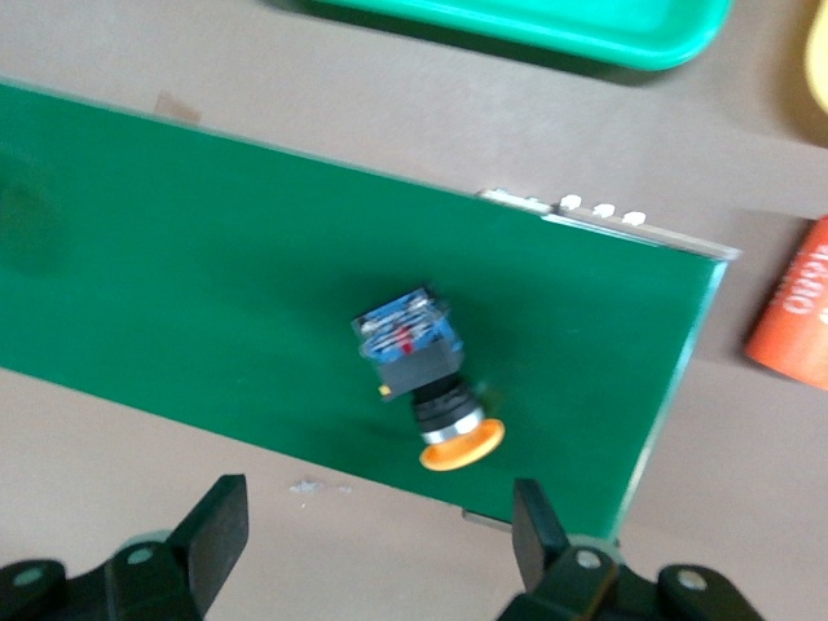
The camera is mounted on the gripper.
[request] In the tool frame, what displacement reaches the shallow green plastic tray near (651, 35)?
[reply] 129 mm right, then 187 mm up, then 105 mm forward
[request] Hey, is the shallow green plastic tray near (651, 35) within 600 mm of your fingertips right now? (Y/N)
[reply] Y
